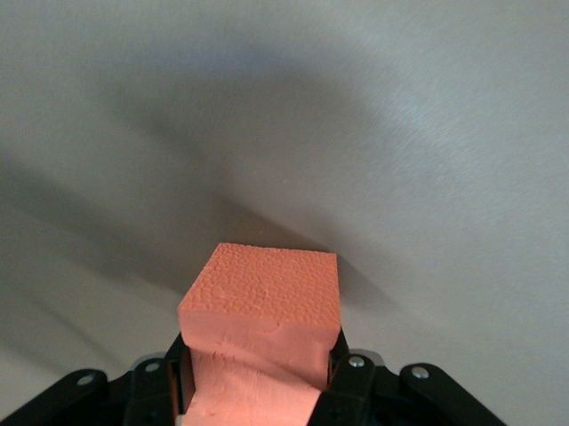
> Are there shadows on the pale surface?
Yes, there are.
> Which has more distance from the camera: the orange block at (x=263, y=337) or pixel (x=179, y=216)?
Pixel (x=179, y=216) lies farther out.
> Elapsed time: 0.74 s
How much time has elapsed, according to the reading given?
0.74 s
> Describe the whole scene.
A black gripper reaches in from the bottom of the view, with a salmon-orange, foam-like block between its fingers. Behind it is a plain, pale grey surface with soft, dark shadows across it. Nothing else stands out in the view.
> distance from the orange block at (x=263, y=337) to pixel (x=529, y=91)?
It's about 5.7 inches.
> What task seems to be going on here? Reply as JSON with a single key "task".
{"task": "holding a block in the gripper"}
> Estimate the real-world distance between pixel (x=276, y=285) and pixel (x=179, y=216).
I get 2.5 inches.
